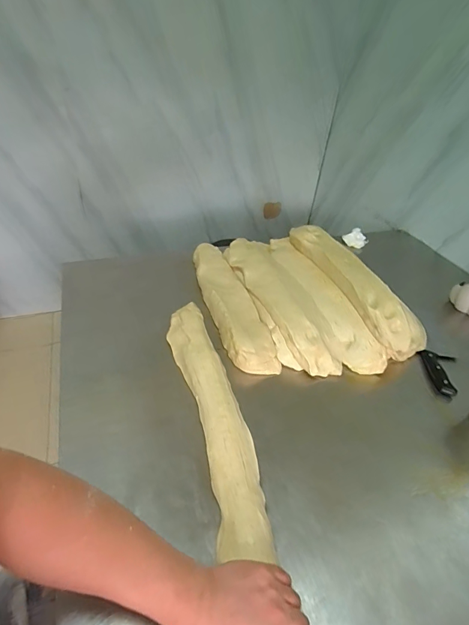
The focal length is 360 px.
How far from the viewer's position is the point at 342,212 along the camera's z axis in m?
1.90

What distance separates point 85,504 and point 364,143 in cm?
174.9

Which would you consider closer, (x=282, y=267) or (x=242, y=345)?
(x=242, y=345)

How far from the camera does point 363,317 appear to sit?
0.84 meters

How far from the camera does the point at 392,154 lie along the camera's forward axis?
4.765 ft

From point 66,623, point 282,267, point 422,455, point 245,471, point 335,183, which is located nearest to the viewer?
point 66,623

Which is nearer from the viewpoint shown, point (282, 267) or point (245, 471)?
point (245, 471)

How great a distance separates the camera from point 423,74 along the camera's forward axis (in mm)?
1240

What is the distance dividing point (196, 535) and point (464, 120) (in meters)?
1.33

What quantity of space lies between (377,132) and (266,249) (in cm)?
83.2

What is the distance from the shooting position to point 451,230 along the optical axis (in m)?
1.25

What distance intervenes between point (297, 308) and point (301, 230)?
0.33 m

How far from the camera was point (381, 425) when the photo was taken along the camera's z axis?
69.7 cm

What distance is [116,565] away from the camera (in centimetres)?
36.7

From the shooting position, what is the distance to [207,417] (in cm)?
64.7

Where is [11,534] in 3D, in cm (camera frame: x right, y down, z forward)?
(-20.3, 20.1, 33.0)

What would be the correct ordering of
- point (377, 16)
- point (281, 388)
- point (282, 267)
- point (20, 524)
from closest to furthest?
point (20, 524), point (281, 388), point (282, 267), point (377, 16)

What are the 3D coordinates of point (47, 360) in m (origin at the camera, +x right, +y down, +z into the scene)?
(-0.995, 0.256, 1.925)

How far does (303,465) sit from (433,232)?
3.530ft

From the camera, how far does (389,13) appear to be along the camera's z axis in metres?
1.45

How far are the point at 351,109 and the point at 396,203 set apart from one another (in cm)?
63.1

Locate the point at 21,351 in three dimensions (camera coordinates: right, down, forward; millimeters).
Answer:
(-1092, 202, 1862)

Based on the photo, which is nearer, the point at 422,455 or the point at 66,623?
the point at 66,623
